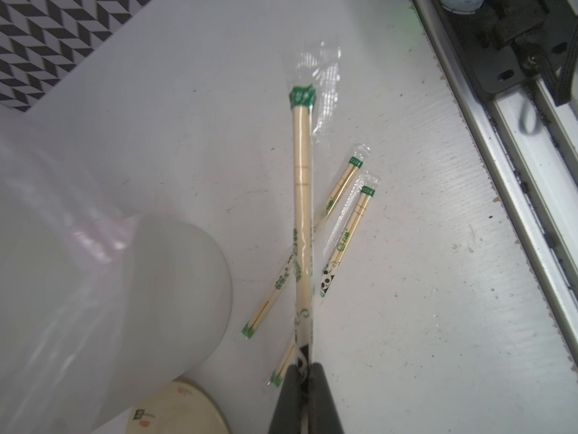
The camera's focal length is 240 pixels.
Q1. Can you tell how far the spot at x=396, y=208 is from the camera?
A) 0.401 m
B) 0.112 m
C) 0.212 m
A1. C) 0.212 m

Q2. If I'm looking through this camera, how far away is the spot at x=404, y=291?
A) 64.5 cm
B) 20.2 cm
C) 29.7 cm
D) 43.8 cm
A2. B) 20.2 cm

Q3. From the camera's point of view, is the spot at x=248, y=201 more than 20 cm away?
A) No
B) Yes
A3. B) Yes

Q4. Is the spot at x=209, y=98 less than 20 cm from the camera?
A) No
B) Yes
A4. A) No

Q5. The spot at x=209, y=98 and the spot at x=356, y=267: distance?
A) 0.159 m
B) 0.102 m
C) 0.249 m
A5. C) 0.249 m

